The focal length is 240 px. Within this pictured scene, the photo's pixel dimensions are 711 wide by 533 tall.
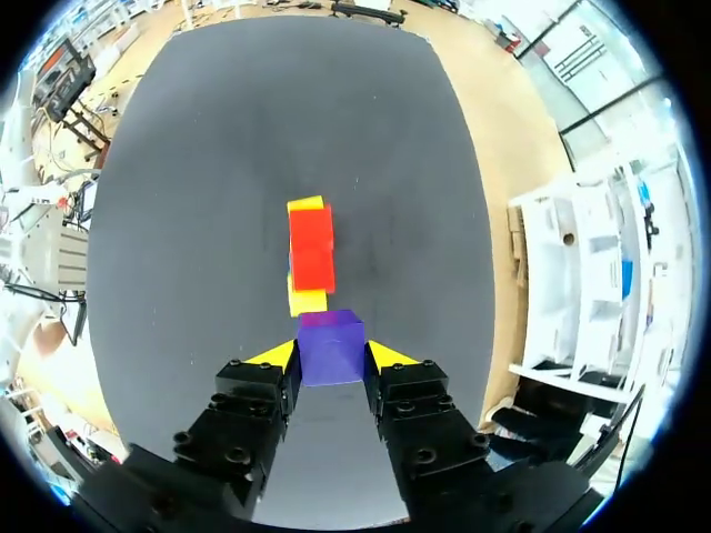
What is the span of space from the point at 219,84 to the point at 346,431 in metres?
0.578

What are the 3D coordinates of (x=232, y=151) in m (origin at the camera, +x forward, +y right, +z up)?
(0.273, -0.148, 0.148)

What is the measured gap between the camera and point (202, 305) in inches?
9.81

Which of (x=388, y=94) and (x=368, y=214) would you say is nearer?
(x=368, y=214)

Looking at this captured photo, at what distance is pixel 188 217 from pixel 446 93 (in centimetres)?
50.7

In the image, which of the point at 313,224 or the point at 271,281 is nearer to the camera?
the point at 313,224

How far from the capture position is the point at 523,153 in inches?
53.12

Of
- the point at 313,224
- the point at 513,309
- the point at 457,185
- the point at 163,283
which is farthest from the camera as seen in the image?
the point at 513,309

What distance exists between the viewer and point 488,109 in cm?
131.8

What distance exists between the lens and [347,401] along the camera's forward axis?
0.269m

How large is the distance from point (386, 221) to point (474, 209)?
16.4 cm

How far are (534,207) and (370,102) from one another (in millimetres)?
1375

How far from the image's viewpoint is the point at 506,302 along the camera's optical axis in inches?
46.24

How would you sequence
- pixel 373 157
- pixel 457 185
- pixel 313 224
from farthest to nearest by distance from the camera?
pixel 457 185
pixel 373 157
pixel 313 224

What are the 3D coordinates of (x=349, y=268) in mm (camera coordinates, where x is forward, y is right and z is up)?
(287, 10, -11)

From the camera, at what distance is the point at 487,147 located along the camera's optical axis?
1.261m

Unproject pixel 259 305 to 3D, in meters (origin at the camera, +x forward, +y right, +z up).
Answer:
(0.263, -0.097, -0.055)

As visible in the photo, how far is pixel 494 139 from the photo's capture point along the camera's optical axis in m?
1.289

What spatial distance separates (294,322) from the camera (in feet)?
0.880

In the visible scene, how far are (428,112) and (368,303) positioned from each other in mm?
342

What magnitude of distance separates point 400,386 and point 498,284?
144.0 cm

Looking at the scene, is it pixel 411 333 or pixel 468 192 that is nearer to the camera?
pixel 411 333

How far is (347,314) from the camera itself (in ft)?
0.403
